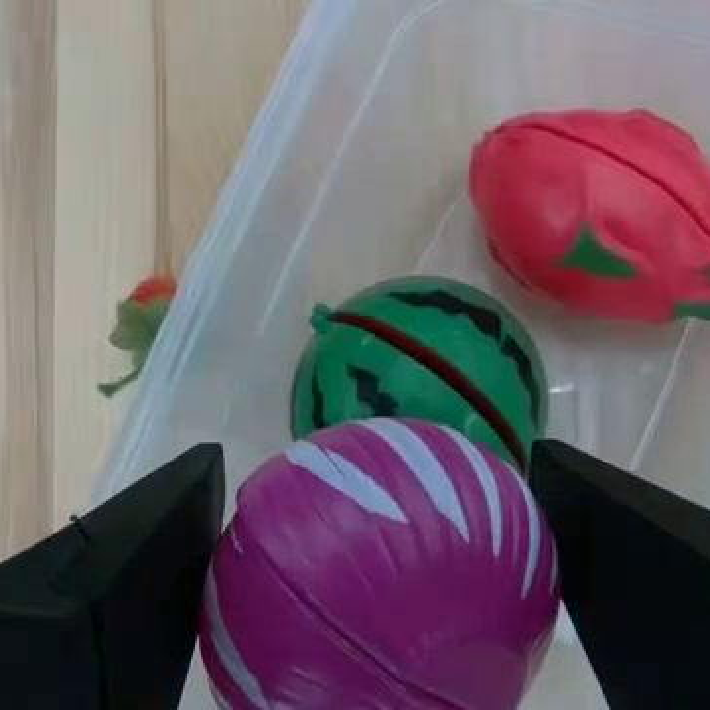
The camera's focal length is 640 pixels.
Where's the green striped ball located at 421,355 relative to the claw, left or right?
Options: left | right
right
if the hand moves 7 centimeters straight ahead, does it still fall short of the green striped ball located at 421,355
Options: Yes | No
No
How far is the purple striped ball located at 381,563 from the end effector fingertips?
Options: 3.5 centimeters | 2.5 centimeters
3.5 centimeters
